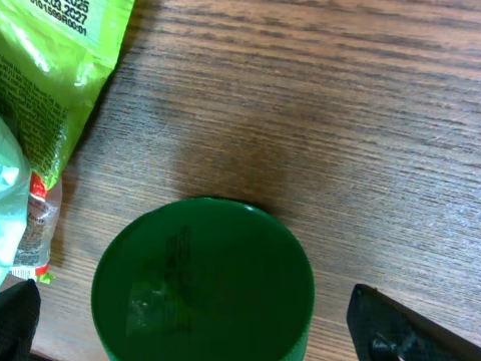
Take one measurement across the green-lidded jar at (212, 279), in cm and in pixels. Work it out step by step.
Real span ≈ 6.6 cm
Edges: (94, 279), (312, 279)
Span in the image = 312 − 94 = 218 px
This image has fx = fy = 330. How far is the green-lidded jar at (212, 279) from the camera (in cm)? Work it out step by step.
Distance from the camera = focal length × real span ÷ span in the image = 330 × 6.6 ÷ 218 = 10.0 cm
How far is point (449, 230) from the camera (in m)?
0.103
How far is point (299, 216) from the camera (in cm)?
11.7
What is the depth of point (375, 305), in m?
0.081
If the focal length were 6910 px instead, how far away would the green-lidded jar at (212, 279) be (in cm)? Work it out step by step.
Distance from the camera = focal length × real span ÷ span in the image = 6910 × 6.6 ÷ 218 = 209.2 cm
